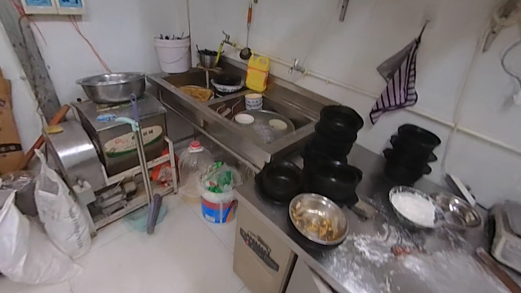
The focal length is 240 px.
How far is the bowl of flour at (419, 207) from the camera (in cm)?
95.8
